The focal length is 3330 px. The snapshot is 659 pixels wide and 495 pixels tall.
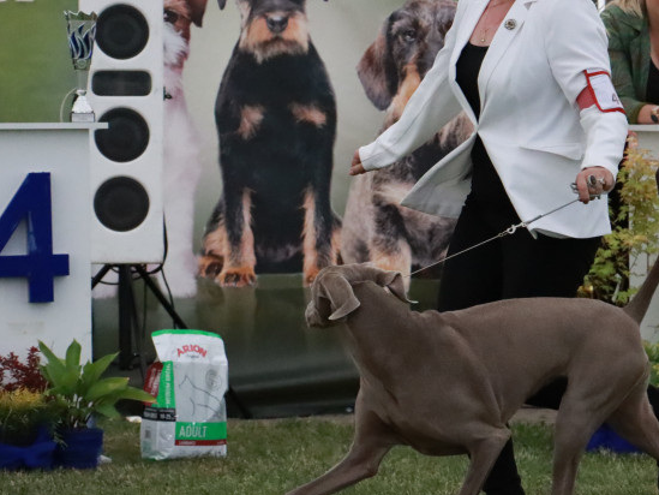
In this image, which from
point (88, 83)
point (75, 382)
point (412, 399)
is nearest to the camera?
point (412, 399)

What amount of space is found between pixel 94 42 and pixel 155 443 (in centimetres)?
188

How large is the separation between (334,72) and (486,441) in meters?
8.03

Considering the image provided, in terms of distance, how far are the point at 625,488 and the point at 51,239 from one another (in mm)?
3195

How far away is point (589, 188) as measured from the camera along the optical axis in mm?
8587

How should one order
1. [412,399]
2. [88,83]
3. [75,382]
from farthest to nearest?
[88,83], [75,382], [412,399]

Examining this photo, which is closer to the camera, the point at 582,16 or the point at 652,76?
the point at 582,16

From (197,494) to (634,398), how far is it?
2682 millimetres

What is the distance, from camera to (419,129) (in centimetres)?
959

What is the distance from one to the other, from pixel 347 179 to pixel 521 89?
744cm

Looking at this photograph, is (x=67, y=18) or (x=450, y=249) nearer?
(x=450, y=249)

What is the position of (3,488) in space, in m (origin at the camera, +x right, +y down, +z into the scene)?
(-1.13, 0.83, 11.60)

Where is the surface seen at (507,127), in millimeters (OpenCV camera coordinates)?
(493, -332, 9247)

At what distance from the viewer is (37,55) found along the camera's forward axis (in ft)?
52.3

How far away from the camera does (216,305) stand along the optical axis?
1641cm

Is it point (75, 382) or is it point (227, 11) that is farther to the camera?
point (227, 11)

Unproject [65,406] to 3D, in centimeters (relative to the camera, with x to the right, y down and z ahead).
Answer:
(-101, 61, 1278)

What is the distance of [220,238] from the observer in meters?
16.4

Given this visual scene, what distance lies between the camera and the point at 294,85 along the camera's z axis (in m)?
16.3

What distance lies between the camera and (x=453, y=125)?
17.3 meters

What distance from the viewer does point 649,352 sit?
43.6ft

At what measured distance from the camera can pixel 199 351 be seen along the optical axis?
44.8 ft

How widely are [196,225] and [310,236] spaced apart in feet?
1.91
